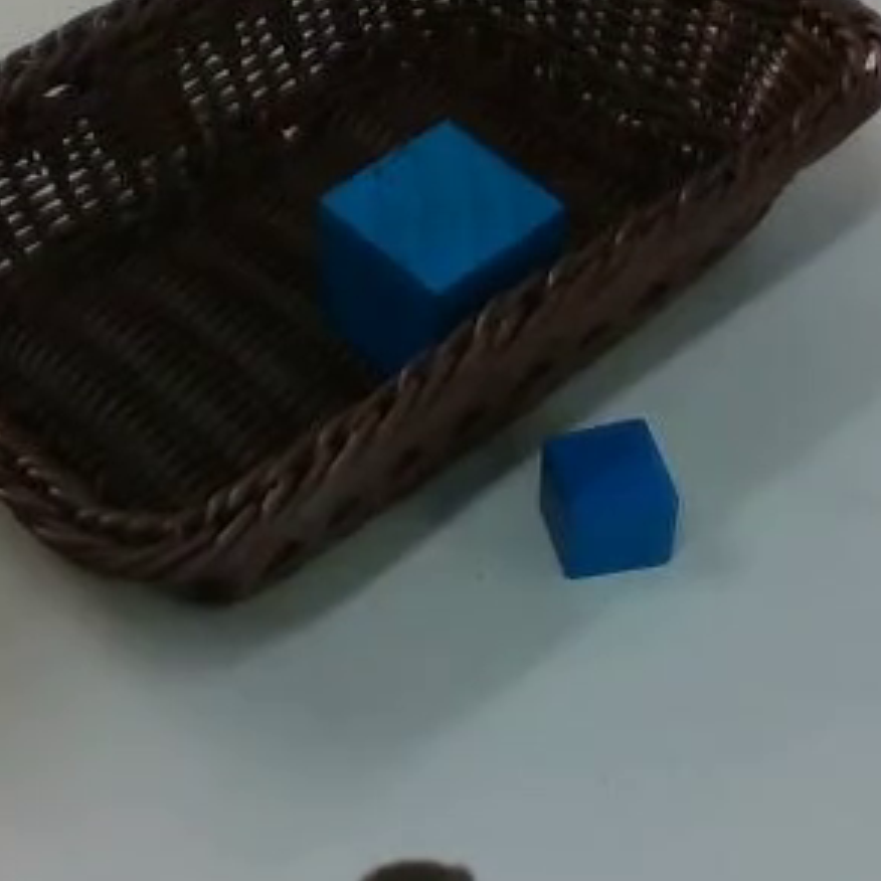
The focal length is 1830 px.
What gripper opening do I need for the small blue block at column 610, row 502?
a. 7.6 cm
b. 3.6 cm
b. 3.6 cm
